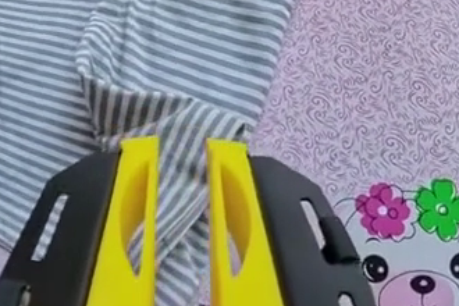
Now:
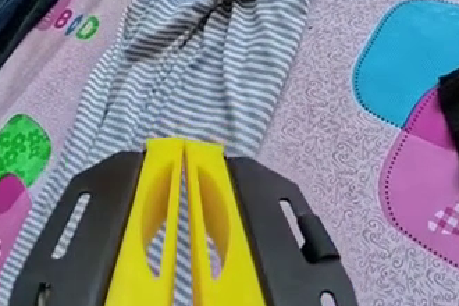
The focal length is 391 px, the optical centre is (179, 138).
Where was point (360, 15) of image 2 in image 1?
out of view
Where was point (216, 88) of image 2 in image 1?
out of view
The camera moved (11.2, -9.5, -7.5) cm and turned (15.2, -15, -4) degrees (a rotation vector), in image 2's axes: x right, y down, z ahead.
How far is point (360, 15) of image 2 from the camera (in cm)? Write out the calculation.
In image 1: out of view, so can't triangulate
Depth ≈ 33.6 cm
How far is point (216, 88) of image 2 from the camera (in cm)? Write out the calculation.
In image 1: out of view, so can't triangulate
Depth ≈ 38.1 cm
